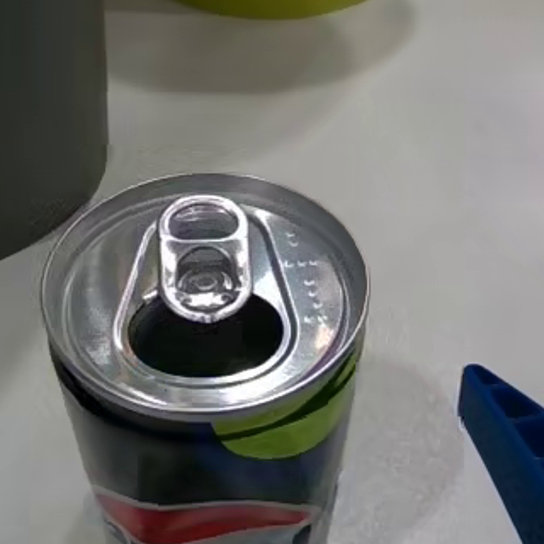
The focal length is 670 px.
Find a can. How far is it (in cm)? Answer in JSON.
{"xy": [206, 371], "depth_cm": 9.9}
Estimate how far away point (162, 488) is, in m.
0.101
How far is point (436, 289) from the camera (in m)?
0.240
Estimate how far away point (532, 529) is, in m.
0.110
